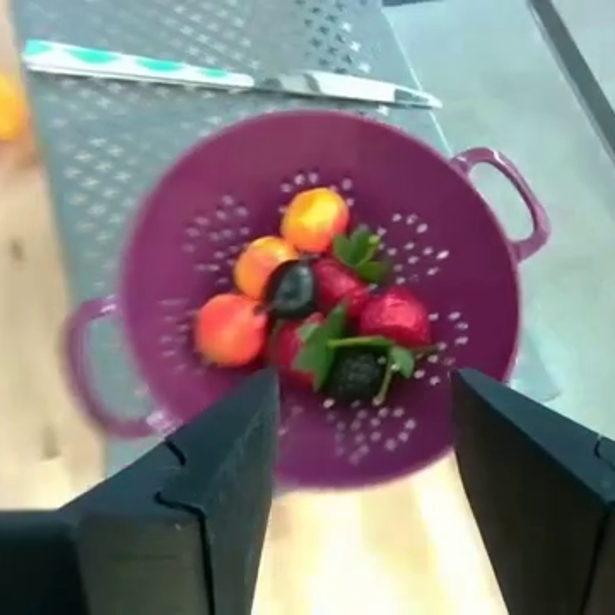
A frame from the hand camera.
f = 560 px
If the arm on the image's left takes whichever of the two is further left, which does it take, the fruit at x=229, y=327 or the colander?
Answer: the fruit
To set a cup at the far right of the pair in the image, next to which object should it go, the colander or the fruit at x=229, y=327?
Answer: the colander
